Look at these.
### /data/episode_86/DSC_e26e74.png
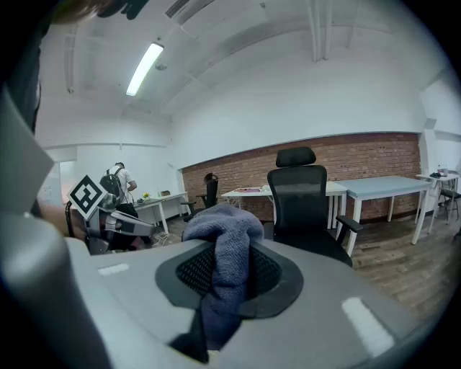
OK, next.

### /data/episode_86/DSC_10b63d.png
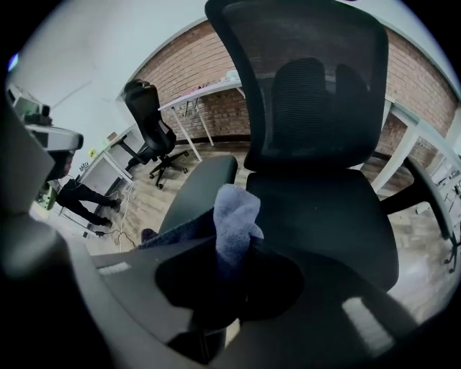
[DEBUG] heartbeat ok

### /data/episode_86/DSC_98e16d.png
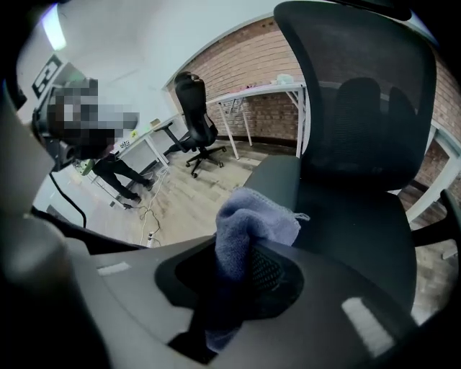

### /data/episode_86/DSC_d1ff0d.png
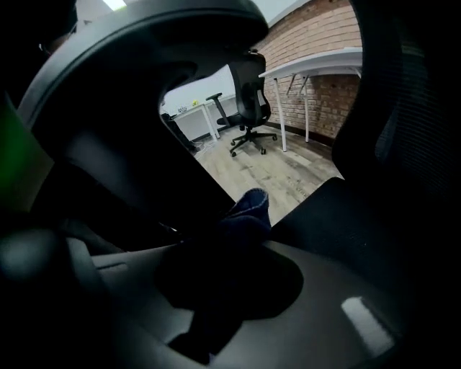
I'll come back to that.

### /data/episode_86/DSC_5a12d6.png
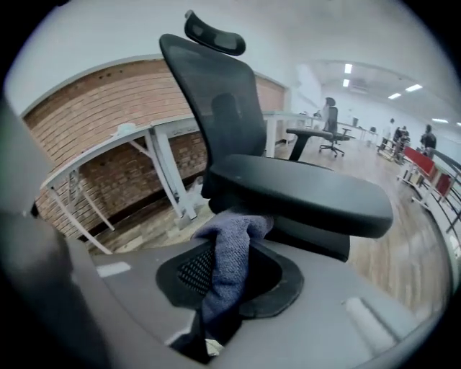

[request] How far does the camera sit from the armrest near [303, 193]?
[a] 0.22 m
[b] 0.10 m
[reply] [b] 0.10 m
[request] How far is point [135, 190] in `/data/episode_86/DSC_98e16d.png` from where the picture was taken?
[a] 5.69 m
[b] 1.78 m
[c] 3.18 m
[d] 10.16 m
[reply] [b] 1.78 m
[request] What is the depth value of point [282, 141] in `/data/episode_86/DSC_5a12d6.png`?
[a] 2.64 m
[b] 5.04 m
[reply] [a] 2.64 m
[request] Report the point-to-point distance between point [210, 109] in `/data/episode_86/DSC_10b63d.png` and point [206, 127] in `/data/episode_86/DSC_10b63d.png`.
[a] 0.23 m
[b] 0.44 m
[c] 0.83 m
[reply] [a] 0.23 m
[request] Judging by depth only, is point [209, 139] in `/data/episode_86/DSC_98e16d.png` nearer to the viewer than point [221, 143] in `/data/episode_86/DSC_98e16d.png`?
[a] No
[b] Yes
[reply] [b] Yes
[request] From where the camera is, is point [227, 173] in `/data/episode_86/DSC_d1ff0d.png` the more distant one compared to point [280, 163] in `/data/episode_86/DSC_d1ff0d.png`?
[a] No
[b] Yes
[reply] [b] Yes
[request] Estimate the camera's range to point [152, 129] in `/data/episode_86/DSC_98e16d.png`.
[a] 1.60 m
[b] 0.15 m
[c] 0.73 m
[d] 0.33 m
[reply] [a] 1.60 m
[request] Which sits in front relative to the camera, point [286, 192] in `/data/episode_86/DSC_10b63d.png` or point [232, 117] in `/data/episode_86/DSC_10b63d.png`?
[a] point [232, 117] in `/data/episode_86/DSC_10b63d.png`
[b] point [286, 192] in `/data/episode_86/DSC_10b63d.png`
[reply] [b] point [286, 192] in `/data/episode_86/DSC_10b63d.png`
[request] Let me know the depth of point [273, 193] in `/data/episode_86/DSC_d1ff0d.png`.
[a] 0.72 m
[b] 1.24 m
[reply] [a] 0.72 m
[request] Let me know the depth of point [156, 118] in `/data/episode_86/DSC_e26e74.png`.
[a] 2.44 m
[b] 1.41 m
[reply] [a] 2.44 m
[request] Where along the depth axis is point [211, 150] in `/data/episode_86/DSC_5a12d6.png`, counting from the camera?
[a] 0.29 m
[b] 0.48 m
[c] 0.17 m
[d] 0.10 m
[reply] [a] 0.29 m
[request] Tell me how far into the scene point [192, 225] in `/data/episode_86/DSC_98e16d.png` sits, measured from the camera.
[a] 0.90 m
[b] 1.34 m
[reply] [a] 0.90 m
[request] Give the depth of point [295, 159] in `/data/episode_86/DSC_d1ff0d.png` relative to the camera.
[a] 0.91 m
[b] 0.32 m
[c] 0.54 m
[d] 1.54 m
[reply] [a] 0.91 m
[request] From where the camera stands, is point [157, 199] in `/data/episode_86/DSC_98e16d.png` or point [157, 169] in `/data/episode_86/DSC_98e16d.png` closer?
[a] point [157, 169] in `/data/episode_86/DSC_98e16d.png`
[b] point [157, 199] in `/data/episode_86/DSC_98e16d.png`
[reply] [b] point [157, 199] in `/data/episode_86/DSC_98e16d.png`
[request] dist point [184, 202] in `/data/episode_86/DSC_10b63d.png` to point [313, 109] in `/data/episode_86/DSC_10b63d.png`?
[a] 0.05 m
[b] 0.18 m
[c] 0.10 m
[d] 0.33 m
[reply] [d] 0.33 m
